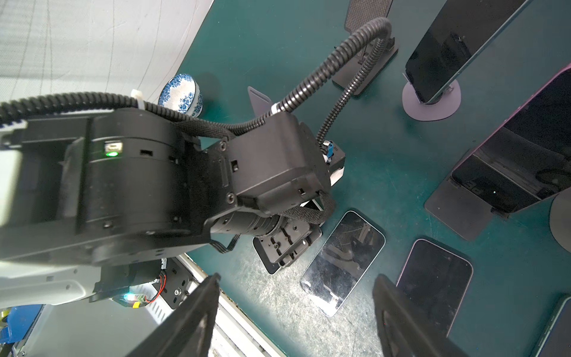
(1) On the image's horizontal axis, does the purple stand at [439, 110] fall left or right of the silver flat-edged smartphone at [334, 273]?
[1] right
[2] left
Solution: 1
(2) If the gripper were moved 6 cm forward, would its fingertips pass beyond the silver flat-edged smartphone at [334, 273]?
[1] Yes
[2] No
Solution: 2
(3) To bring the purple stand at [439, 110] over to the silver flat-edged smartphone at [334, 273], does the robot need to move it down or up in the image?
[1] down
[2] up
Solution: 1
